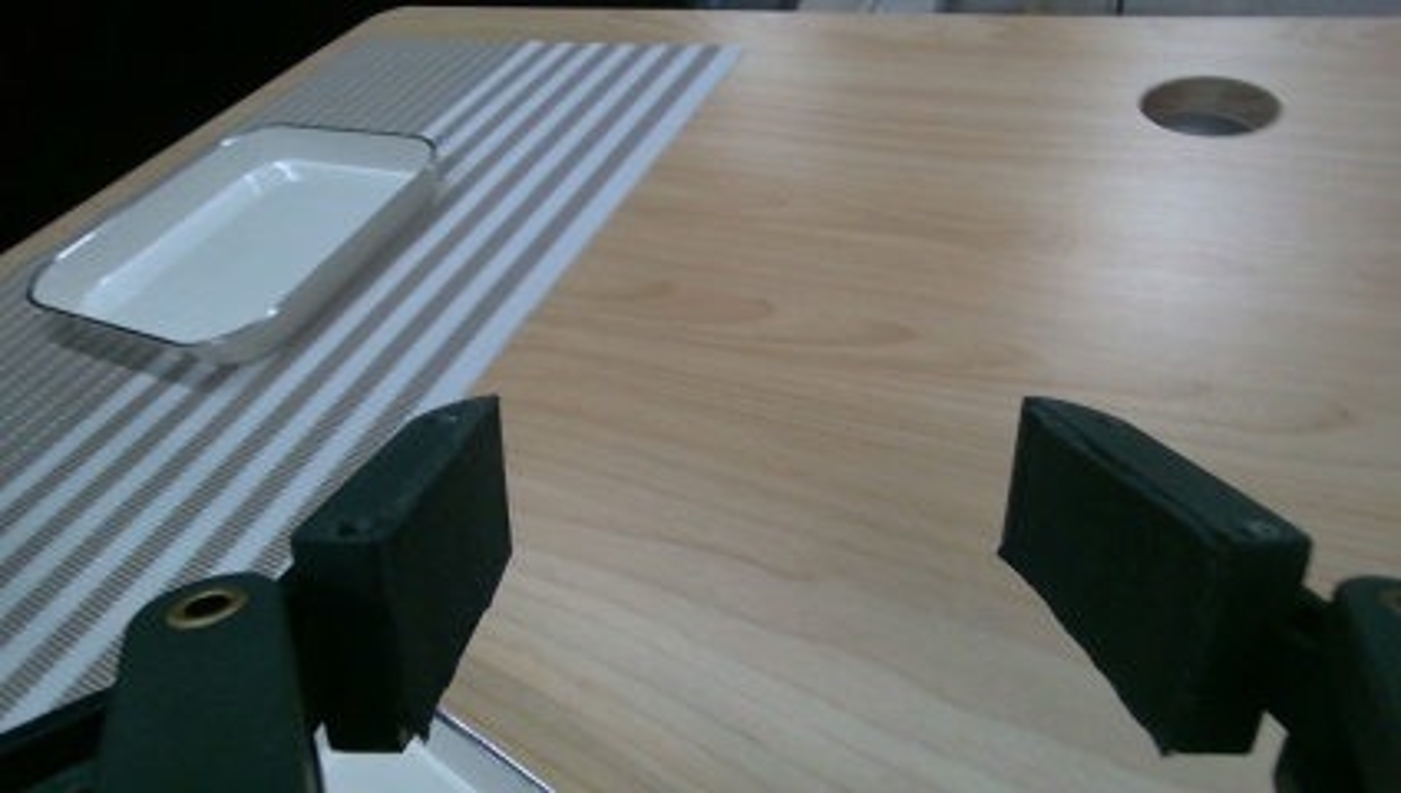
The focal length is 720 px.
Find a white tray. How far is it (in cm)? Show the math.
Pixel: (219, 256)
Edges: (122, 328), (412, 138)
Size in pixels = sqrt((412 - 122)**2 + (328 - 138)**2) = 347 px
True size ~ 15.6 cm
Depth = focal length * true size / size in pixels = 720 * 15.6 / 347 = 32.4 cm
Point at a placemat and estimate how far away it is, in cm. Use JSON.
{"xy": [173, 457], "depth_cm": 25.7}
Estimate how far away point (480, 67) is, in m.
0.45
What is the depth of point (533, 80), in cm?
41.7
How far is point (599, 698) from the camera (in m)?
0.18
